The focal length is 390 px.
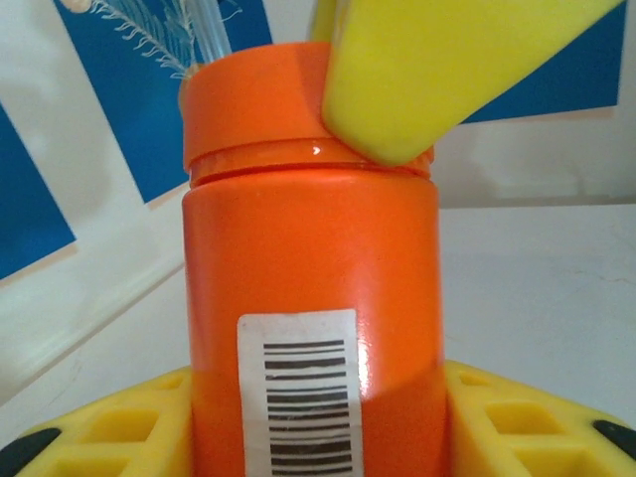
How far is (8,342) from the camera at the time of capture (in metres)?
0.48

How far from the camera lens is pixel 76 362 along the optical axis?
50.1cm

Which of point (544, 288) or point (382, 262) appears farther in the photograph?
point (544, 288)

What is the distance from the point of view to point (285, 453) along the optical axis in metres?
0.06

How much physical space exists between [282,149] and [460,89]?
0.093ft

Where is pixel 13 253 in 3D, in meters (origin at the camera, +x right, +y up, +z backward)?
(-0.382, -0.020, -0.484)

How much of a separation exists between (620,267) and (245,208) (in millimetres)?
496

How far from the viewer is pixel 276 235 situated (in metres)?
0.06

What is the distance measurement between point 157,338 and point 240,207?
1.668ft

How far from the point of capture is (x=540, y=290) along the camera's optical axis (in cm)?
41.8

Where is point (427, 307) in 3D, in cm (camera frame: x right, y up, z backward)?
(1.9, -1.2, -6.8)

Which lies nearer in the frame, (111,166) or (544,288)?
(544,288)

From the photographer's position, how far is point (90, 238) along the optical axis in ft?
1.86

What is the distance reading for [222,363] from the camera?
64 millimetres

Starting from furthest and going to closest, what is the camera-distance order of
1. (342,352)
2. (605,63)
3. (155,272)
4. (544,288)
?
(155,272) → (605,63) → (544,288) → (342,352)

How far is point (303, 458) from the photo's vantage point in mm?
60

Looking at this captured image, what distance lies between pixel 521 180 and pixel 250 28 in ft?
1.82

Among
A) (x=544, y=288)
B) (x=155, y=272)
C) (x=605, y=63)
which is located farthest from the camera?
(x=155, y=272)

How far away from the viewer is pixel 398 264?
0.06m

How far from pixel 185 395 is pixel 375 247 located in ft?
0.15

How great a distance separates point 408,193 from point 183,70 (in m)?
0.76

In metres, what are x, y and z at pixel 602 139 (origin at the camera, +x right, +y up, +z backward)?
(0.413, 0.143, -0.562)

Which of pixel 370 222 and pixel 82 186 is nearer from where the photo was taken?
pixel 370 222
